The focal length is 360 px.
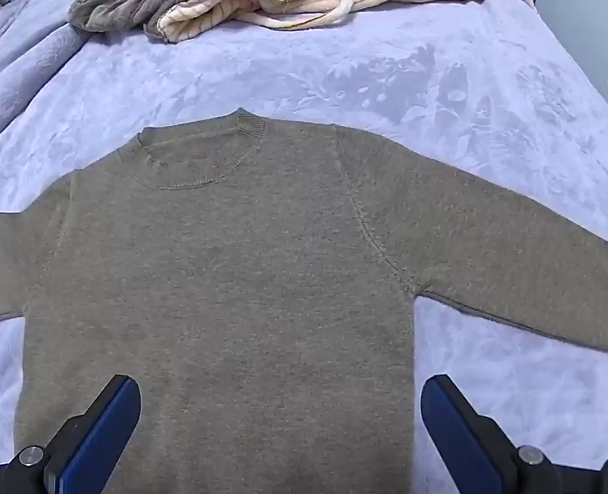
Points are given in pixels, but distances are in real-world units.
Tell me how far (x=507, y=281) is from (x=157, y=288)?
32.9 cm

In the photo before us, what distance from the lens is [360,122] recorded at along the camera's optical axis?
15.07 inches

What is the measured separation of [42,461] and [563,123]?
1.758 feet

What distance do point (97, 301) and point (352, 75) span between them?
0.388 meters

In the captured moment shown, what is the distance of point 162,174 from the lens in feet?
1.224

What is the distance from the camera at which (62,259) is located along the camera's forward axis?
1.125 feet

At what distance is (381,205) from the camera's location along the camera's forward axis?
0.340 m

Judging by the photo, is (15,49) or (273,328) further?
(15,49)

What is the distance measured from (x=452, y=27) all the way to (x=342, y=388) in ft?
1.725

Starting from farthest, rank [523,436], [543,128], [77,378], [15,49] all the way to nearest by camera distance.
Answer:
1. [15,49]
2. [543,128]
3. [77,378]
4. [523,436]

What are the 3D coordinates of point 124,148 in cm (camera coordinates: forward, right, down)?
(39.1, -21.5, -12.4)

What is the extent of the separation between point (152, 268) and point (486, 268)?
0.318 meters

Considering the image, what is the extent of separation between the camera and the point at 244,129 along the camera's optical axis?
38.0cm

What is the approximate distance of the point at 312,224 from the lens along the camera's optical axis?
13.31 inches

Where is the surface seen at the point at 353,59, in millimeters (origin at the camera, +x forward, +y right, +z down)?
(420, 67, -242)

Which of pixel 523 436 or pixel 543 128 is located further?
pixel 543 128

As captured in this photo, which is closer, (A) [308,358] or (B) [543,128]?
(A) [308,358]

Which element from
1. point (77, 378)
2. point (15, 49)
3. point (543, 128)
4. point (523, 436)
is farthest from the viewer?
point (15, 49)

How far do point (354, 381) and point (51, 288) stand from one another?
1.090 ft

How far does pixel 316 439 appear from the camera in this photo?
0.257 m

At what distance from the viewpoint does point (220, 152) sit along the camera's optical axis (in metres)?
0.376

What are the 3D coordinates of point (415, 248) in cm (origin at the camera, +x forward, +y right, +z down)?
(32.0, 10.1, 0.0)

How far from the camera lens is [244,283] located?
31.8cm
